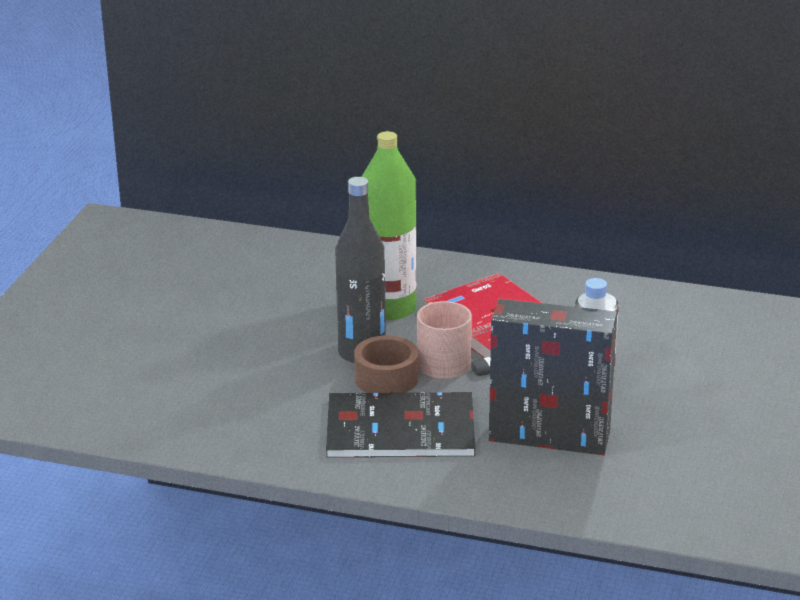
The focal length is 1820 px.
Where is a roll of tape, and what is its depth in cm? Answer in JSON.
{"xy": [382, 355], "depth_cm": 284.6}
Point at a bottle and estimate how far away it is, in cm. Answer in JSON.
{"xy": [359, 275], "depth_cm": 278.0}
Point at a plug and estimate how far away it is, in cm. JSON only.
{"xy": [481, 366], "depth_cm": 281.8}
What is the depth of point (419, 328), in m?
2.805
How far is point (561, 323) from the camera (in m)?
2.560
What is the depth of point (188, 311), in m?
3.002
